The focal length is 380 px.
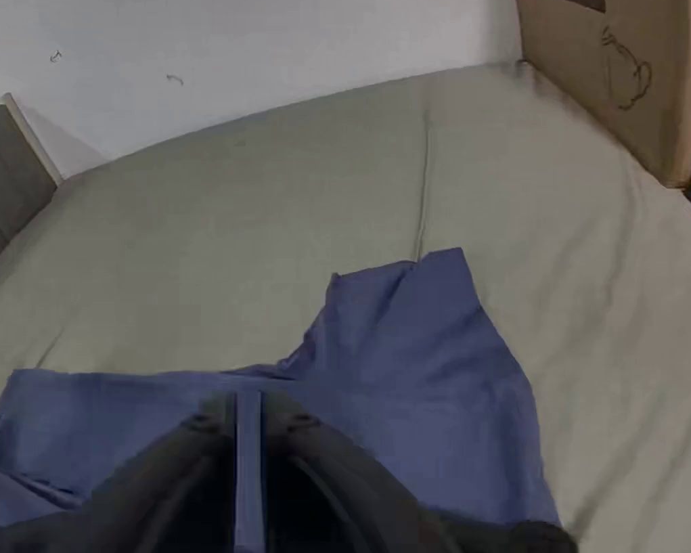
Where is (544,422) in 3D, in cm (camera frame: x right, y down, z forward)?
(17.2, 12.1, 28.9)

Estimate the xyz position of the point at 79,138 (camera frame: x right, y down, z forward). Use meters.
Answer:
(-0.841, -0.446, 0.971)

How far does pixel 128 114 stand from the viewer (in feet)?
3.05

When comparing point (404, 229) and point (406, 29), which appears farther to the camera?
point (406, 29)

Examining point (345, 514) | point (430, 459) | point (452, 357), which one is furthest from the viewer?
point (452, 357)

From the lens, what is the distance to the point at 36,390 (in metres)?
0.38

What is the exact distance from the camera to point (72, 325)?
48.1 cm

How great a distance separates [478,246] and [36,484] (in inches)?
22.26

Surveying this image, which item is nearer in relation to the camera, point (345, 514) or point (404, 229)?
point (345, 514)

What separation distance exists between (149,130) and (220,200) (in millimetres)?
572

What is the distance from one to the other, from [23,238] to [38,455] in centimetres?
77.4

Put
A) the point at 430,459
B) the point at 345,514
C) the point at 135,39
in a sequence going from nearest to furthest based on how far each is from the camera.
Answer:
the point at 345,514
the point at 430,459
the point at 135,39

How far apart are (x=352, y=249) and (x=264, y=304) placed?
12.9 cm

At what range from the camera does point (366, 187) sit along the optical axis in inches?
22.47

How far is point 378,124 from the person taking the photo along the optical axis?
71.9 cm

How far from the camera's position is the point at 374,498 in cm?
6.9

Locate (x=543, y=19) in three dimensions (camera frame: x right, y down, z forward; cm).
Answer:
(47.5, -52.8, 66.5)

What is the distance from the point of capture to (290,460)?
0.08m

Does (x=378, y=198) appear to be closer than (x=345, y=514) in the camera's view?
No

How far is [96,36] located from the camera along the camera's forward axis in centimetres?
74.9

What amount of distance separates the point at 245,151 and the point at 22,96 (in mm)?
866

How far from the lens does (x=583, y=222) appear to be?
1.403 ft

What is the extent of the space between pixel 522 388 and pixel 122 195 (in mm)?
877
